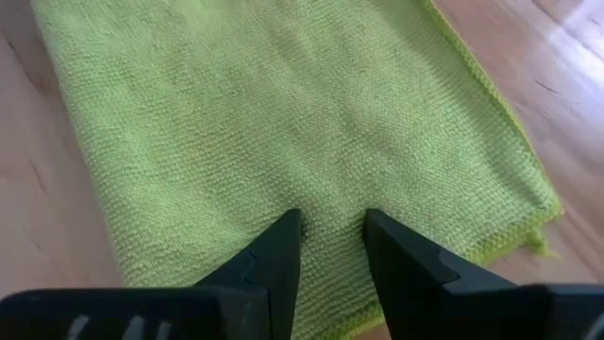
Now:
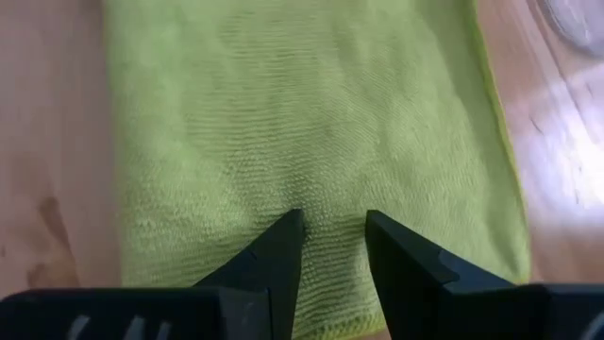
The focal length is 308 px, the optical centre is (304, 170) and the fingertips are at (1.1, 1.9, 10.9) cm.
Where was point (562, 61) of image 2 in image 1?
[550, 6]
